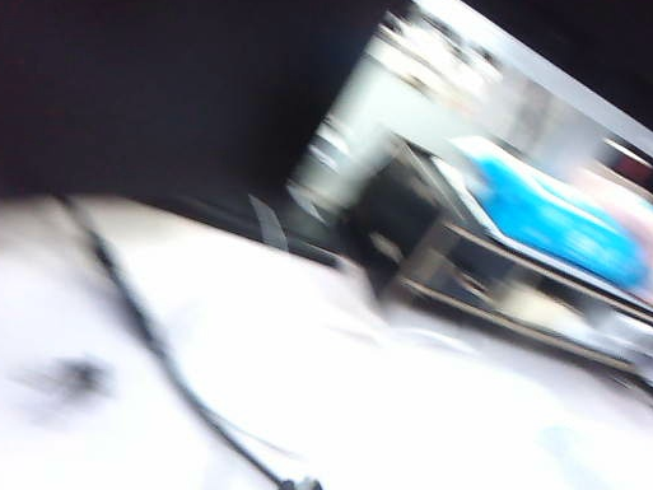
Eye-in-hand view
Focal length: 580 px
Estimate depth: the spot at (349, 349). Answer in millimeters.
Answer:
Roughly 458 mm.
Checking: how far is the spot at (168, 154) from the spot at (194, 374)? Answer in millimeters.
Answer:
That's roughly 139 mm.
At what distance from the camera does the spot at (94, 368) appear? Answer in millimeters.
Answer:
Estimated at 315 mm.
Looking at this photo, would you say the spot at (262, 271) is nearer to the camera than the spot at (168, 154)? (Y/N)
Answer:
N
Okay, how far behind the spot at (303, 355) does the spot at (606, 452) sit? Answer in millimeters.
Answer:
Close to 116 mm.
